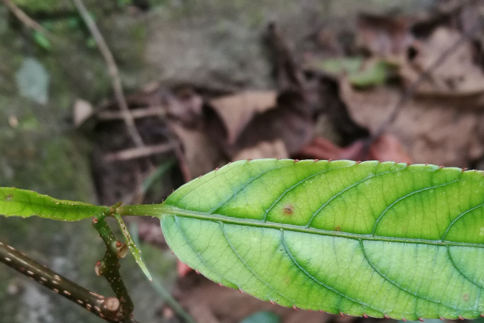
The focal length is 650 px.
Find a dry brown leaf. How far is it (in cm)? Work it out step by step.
Pixel: (242, 110)
Edge pixels: (221, 120), (276, 92)
Size in pixels = √((276 − 221)² + (120 − 92)²) = 62 px
Physical size ≈ 2.8 cm
Depth = focal length × physical size ÷ size in pixels = 650 × 2.8 ÷ 62 = 29.4 cm
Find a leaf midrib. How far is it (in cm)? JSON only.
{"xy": [326, 231], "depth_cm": 16.1}
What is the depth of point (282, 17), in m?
0.33
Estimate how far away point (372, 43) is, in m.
0.35
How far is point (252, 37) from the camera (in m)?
0.32
